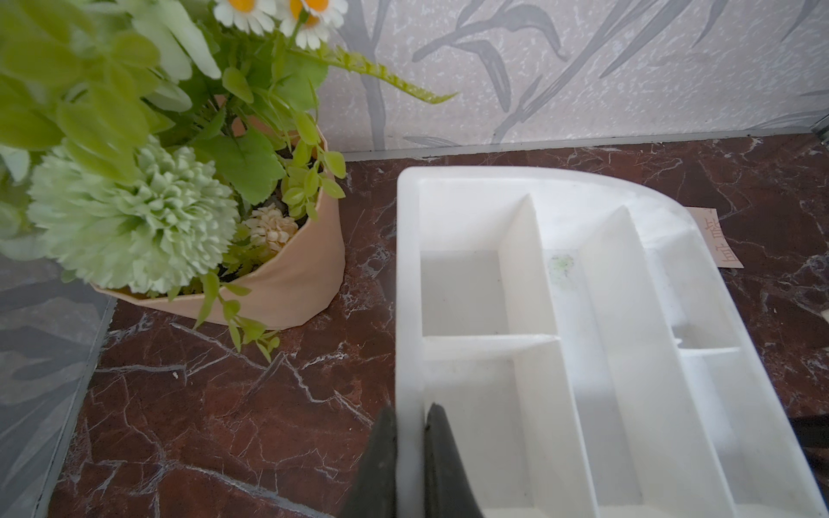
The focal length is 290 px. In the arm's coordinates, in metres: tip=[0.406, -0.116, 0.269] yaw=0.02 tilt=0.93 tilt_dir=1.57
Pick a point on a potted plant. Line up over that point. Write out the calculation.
Potted plant: pixel (287, 277)
Where the gripper would land: (413, 421)
Gap right in the image ≈ -0.096 m
Gap up in the image ≈ 0.093 m
Image right, in the arm's axes = (cos(yaw), sin(yaw)) = (cos(0.02), sin(0.02)) = (1.000, 0.020)
Image up, in the arm's axes = (-sin(yaw), cos(yaw)) = (-0.020, 1.000)
Move = gap right * image right + gap up * image up = -0.096 * (1.000, 0.020) + 0.093 * (-0.020, 1.000) = (-0.098, 0.091) m
Target = tip + move = (0.406, -0.116) + (-0.098, 0.091) = (0.308, -0.025) m
Length of the move = sqrt((-0.098)^2 + 0.091^2) = 0.134 m
Lined up to begin with (within 0.02 m)? 0.134 >= 0.02, so no
